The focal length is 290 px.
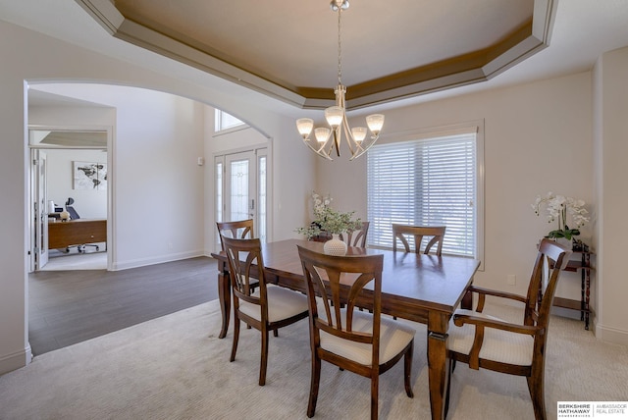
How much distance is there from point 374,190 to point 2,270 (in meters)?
4.01

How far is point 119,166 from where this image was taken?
16.2ft

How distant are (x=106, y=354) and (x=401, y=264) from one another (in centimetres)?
248

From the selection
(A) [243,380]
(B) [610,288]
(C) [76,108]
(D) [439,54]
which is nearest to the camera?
(A) [243,380]

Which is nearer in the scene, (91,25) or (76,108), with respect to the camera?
(91,25)

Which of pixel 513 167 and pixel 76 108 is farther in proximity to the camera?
pixel 76 108

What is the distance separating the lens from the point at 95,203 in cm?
816

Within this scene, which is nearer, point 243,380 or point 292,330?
point 243,380

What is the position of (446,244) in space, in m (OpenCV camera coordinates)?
(1.76, 0.46, 3.80)

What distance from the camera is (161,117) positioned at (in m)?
5.50

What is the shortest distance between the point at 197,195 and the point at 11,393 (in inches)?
181

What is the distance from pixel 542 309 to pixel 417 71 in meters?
3.01

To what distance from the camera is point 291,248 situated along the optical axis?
2.81 meters

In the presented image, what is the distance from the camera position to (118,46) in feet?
8.13

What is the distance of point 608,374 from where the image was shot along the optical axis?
6.68ft

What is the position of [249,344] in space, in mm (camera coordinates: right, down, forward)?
(-558, 1172, 2490)

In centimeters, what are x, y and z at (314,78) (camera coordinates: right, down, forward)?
(1, -171, 371)

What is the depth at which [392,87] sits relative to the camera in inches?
148

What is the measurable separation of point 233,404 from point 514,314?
2.98m

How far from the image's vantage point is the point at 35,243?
4.91m

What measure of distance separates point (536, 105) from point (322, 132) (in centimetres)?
246

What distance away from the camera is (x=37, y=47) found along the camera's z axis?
2.21m

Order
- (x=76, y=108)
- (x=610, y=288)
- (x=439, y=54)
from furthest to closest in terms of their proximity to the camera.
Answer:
(x=76, y=108)
(x=439, y=54)
(x=610, y=288)
